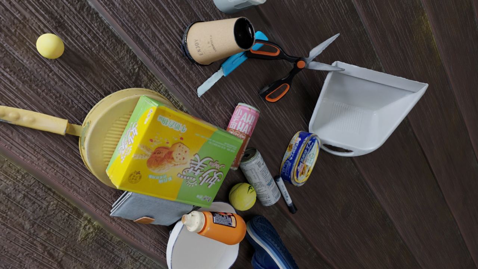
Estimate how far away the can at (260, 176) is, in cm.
83.6
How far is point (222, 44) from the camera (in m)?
0.634
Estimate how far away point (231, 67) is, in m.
0.762
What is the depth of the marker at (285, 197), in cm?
92.3
